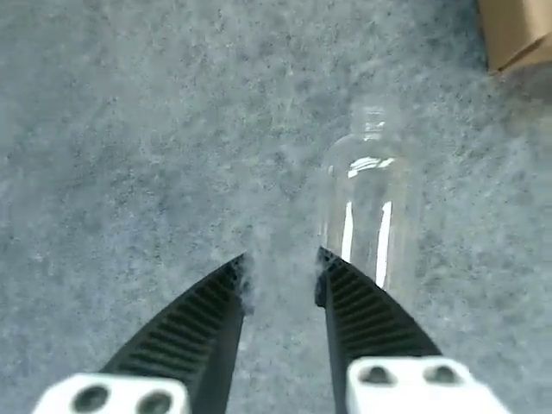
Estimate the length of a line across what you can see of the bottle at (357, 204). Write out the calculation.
Physical span ≈ 4.5 cm
Opposite edges: (320, 202), (420, 208)
Span in pixels = sqrt((420 - 320)^2 + (208 - 202)^2) = 100 px
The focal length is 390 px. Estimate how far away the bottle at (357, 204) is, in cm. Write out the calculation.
Distance from the camera = focal length * physical span / span in pixels = 390 * 4.5 / 100 = 17.6 cm
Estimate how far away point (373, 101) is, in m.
0.175
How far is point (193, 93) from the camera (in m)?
0.190
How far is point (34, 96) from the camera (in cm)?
20.7
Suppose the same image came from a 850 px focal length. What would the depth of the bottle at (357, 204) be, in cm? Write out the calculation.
Distance from the camera = focal length * physical span / span in pixels = 850 * 4.5 / 100 = 38.2 cm
